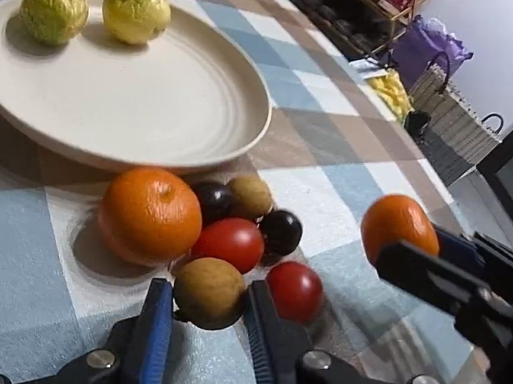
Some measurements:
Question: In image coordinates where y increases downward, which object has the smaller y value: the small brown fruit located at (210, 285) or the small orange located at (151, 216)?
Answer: the small orange

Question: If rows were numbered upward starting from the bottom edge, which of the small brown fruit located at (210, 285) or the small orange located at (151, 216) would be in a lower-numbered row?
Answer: the small brown fruit

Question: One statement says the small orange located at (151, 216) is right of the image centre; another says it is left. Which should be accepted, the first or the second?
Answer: the second

